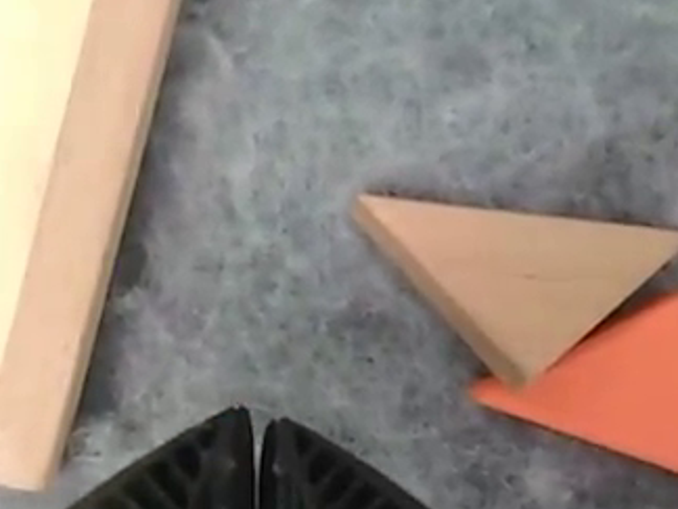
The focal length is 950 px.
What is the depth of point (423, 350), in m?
0.142
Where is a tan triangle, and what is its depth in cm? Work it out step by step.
Pixel: (522, 283)
Endpoints: (503, 379), (522, 214)
Apparent size = sqrt((522 - 503)^2 + (379 - 214)^2) = 166 px
Physical size: about 2.3 cm
Distance from the camera = focal length * physical size / apparent size = 950 * 2.3 / 166 = 13.2 cm
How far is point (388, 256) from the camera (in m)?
0.141
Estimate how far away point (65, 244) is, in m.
0.129
